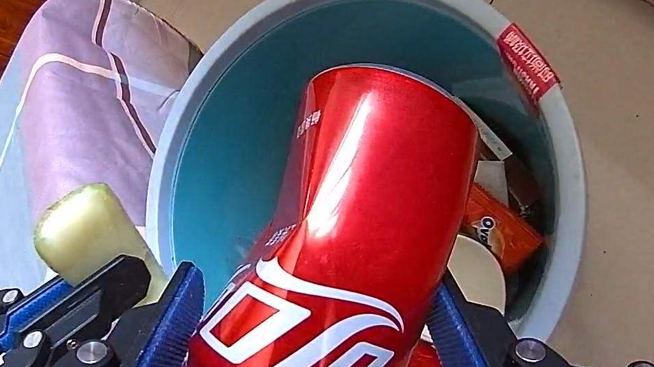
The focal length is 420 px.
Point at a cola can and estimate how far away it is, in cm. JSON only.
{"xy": [308, 339], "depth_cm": 8.4}
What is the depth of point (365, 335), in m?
0.085
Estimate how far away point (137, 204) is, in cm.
26.4
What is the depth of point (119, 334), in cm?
8.2
